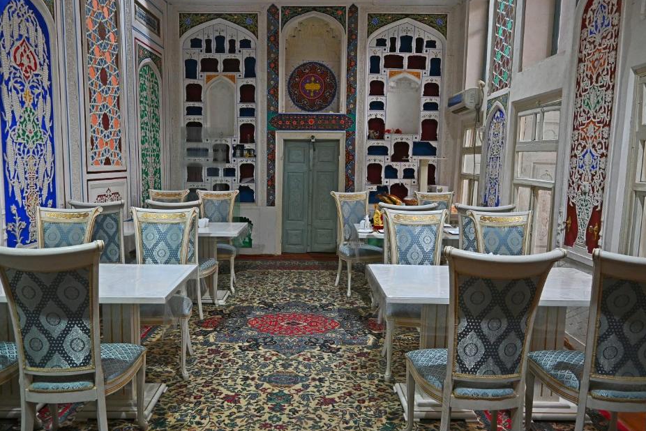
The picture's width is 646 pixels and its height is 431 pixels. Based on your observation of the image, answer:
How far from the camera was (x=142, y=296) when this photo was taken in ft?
7.21

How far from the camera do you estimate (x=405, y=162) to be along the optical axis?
7.47 m

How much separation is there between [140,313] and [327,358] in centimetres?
136

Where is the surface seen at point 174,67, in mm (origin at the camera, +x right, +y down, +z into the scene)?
(-2207, -2206, 7244)

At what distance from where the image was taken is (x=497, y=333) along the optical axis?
1943 millimetres

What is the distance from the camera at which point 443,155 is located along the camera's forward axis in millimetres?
7383

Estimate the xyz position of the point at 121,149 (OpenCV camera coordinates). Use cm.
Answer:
(-226, -74, 542)

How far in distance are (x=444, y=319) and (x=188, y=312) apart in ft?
5.36

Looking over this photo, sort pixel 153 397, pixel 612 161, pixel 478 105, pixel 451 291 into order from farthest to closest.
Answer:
pixel 478 105 > pixel 612 161 > pixel 153 397 > pixel 451 291

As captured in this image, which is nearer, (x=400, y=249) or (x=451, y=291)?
(x=451, y=291)

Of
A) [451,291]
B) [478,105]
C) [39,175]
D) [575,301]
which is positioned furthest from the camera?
[478,105]

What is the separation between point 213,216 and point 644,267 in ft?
14.8

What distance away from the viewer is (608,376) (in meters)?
1.99

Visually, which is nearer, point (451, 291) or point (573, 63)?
point (451, 291)

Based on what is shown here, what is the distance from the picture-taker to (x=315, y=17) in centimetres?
729

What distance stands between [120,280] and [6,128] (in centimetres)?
189

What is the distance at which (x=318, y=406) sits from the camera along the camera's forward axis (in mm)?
2807

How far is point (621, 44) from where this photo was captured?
10.8 feet

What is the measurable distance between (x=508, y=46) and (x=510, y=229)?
2735 mm

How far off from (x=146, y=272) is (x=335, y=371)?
1427 mm

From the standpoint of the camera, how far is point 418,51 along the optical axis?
7.32m

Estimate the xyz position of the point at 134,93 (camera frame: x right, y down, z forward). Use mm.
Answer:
(-2260, -1471, 5836)

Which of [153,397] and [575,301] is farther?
[153,397]
